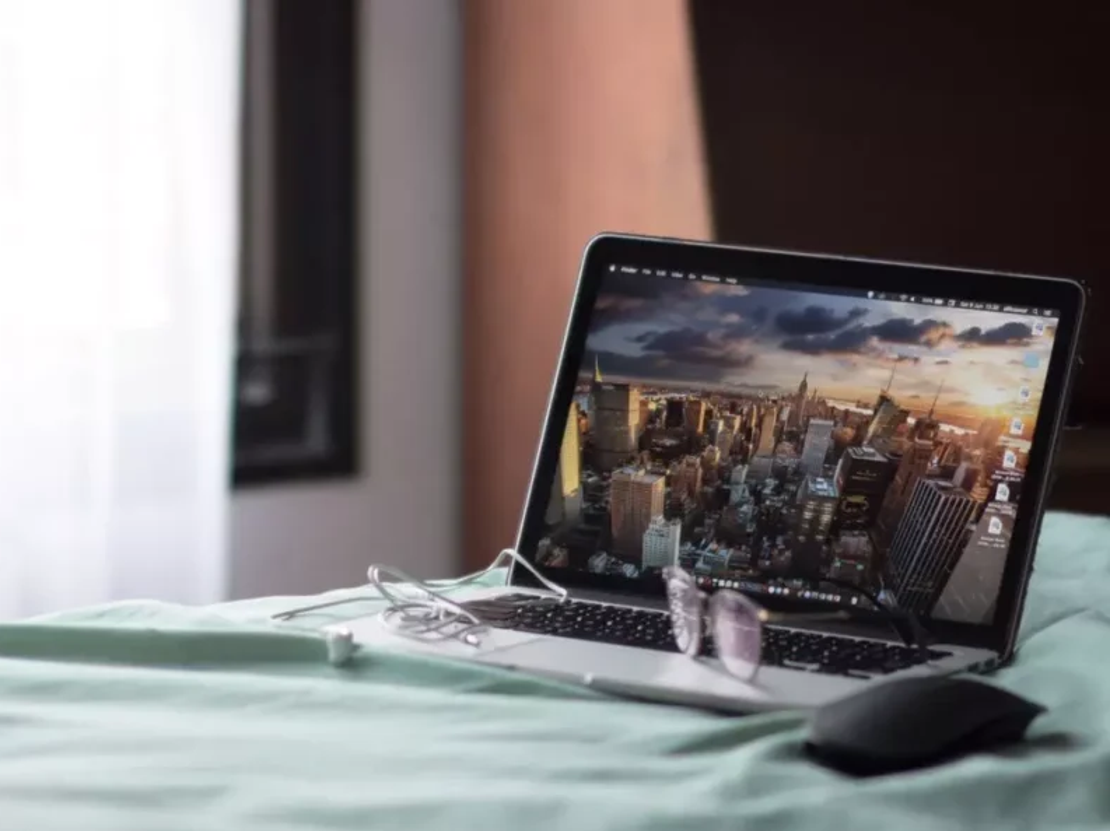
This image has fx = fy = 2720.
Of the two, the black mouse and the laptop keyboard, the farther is the laptop keyboard.
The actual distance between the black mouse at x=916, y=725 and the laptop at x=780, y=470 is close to 0.3 m.
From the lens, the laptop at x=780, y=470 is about 1.5 m away.
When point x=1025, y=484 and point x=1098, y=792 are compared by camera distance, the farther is point x=1025, y=484.
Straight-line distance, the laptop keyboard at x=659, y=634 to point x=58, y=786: 0.4 m.
